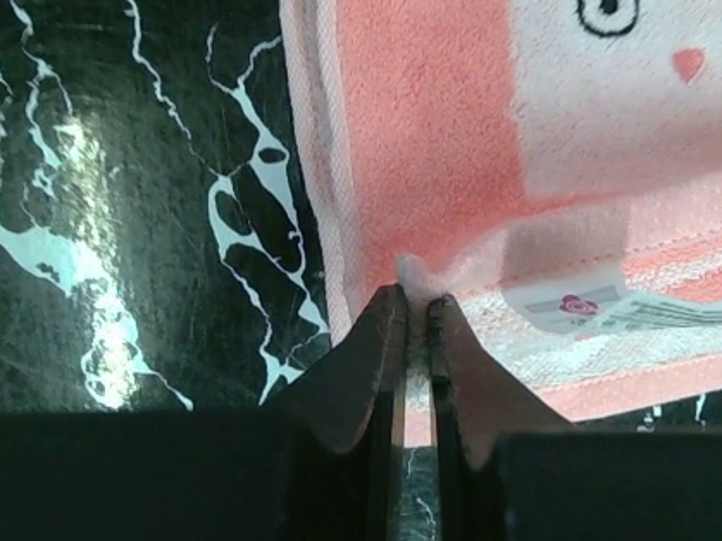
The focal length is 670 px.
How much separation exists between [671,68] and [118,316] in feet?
0.58

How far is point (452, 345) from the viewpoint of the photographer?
11.3cm

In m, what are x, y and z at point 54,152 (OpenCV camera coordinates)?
(-0.079, -0.031, 0.181)

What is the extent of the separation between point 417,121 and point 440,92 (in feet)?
0.03

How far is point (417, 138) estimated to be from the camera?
0.604ft

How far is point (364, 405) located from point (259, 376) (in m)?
0.12

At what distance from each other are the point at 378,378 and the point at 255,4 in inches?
4.85

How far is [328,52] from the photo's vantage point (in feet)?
0.58

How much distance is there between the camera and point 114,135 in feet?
0.60

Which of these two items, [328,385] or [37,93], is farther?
[37,93]

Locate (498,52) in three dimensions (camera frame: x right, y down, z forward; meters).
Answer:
(0.039, -0.061, 0.182)

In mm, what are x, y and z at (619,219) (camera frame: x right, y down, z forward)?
(73, -14, 184)

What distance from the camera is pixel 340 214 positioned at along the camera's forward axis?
0.19m

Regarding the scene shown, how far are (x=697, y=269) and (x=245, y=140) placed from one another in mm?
134

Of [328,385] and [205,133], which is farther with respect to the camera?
[205,133]

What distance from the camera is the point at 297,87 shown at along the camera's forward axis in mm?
184

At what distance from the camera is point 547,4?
18.0 cm

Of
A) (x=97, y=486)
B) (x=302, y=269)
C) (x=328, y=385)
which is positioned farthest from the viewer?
(x=302, y=269)

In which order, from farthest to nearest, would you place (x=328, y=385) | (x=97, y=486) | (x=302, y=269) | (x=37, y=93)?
(x=302, y=269) → (x=37, y=93) → (x=328, y=385) → (x=97, y=486)

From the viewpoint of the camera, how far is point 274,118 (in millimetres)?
187

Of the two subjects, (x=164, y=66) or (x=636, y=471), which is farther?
(x=164, y=66)

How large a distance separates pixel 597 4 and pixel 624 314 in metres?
0.09

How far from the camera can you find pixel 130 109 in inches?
7.12
